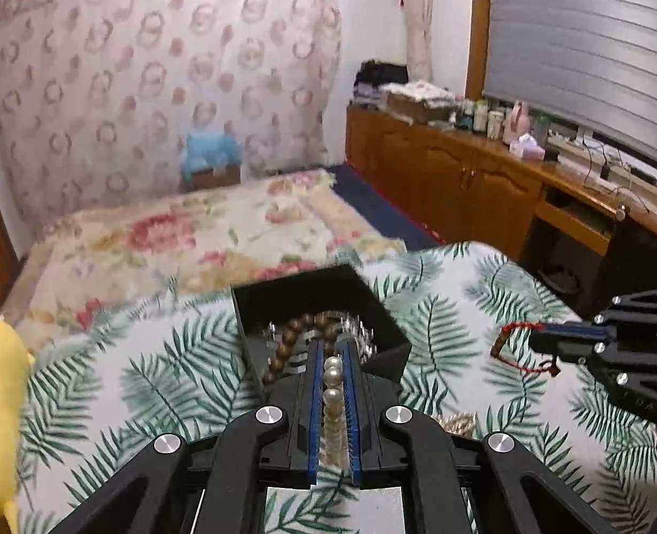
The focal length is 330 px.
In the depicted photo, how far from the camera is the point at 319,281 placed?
0.343m

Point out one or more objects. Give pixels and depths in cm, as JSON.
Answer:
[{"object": "flowered bed", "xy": [205, 237], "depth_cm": 104.5}]

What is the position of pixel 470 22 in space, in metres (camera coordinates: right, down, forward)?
(0.850, -1.476, 1.438)

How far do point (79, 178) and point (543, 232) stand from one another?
2546 millimetres

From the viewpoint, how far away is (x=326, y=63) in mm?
1898

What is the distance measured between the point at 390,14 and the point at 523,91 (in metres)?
1.154

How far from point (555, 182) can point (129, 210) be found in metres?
1.729

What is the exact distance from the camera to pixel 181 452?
2.42 inches

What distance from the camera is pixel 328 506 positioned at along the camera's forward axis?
19.5 cm

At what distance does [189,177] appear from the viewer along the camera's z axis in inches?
69.35

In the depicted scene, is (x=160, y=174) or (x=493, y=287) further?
(x=160, y=174)

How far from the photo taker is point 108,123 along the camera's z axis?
1.482m

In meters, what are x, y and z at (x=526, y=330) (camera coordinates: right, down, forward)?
(0.241, 0.078, 0.346)

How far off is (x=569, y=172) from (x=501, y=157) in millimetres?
355

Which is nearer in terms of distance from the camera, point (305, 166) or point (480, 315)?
point (480, 315)

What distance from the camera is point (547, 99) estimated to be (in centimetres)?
130.0

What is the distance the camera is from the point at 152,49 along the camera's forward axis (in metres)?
1.389

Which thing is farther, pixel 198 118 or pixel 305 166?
pixel 305 166
